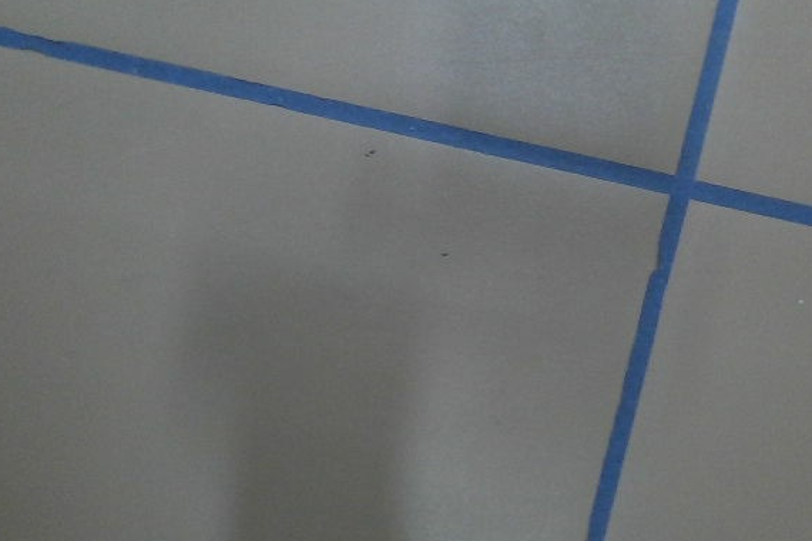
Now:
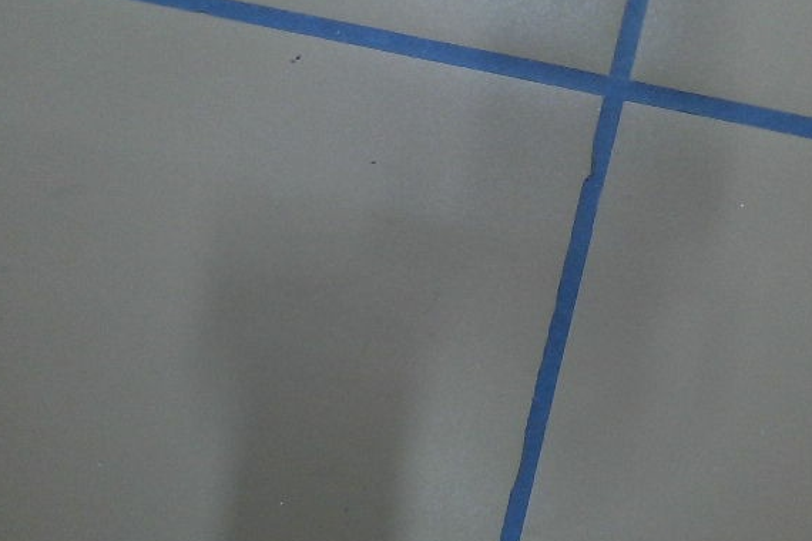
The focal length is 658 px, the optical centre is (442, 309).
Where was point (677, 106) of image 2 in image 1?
[740, 205]
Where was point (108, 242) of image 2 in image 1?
[179, 328]
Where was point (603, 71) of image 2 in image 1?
[669, 171]
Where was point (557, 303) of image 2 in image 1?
[623, 395]
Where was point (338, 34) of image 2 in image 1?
[411, 130]
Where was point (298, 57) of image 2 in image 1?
[372, 151]
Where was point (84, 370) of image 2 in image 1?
[151, 454]
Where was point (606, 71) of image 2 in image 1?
[672, 171]
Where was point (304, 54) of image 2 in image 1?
[377, 149]
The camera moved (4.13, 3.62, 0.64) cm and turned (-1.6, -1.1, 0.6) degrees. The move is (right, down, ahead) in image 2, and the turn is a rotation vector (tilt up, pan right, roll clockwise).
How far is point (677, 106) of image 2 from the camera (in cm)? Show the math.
In image 1: (740, 205)
Lens distortion: small
Corrected for the turn = (740, 205) rotated by (1.6, 1.1, -0.6) degrees = (756, 182)
Parallax in x = 756 - 677 = 79 px
Pixels from centre = 756 - 442 = 314 px
Depth = (focal length · move right - pixels from centre · move ahead) / parallax = (658 · 4.13 - 314 · 0.64) / 79 = (2717.54 - 200.96) / 79 = 2516.58 / 79 = 31.9 cm
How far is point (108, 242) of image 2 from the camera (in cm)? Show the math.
In image 1: (179, 328)
Lens distortion: small
Corrected for the turn = (179, 328) rotated by (1.6, 1.1, -0.6) degrees = (194, 312)
Parallax in x = 194 - 108 = 86 px
Pixels from centre = 194 - 442 = -248 px
Depth = (focal length · move right - pixels from centre · move ahead) / parallax = (658 · 4.13 - (-248) · 0.64) / 86 = (2717.54 - (-158.72)) / 86 = 2876.26 / 86 = 33.4 cm
